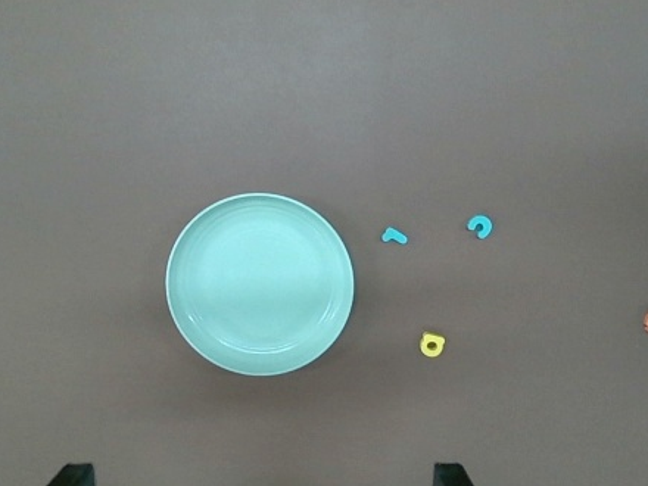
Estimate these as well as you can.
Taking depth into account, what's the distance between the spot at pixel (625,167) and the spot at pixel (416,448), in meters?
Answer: 0.39 meters.
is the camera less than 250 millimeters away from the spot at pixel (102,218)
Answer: No.
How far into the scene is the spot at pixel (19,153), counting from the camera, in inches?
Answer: 23 inches.
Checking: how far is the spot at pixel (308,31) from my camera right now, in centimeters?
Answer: 59 centimeters.
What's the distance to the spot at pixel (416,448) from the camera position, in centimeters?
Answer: 66 centimeters.
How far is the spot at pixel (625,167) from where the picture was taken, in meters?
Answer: 0.62 meters.
